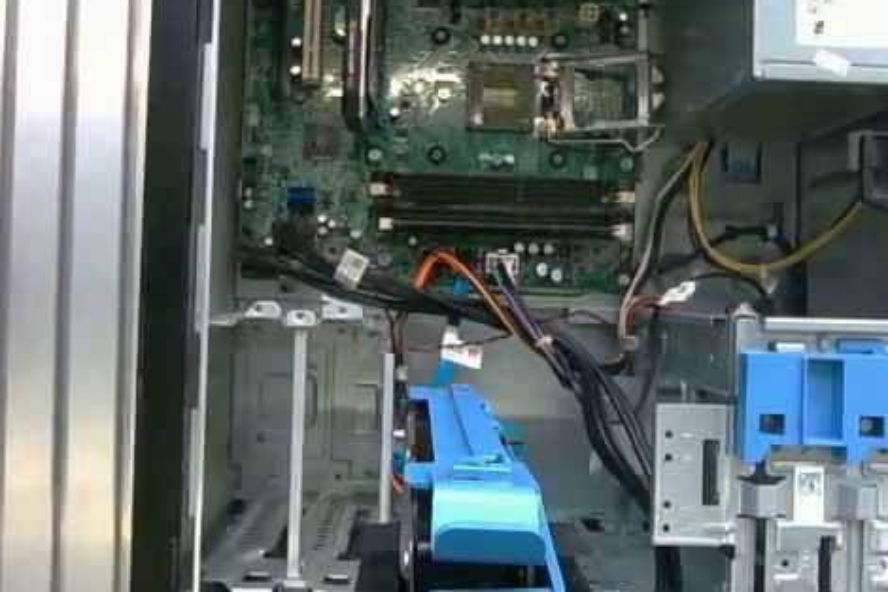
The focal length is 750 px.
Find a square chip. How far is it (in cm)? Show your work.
Location: (501, 91)
Opposite edges: (467, 98), (533, 98)
Span in the image = 533 - 467 = 66 px
True span ~ 4.1 cm
Depth = focal length * true span / span in the image = 750 * 4.1 / 66 = 46.6 cm
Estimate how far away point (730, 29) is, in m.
0.35
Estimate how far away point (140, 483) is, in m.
0.30
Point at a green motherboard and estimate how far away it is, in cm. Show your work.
Location: (443, 59)
Opposite edges: (248, 74), (638, 99)
Span in the image = sqrt((638 - 248)**2 + (99 - 74)**2) = 391 px
True span ~ 24.1 cm
Depth = focal length * true span / span in the image = 750 * 24.1 / 391 = 46.2 cm
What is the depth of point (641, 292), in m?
0.47
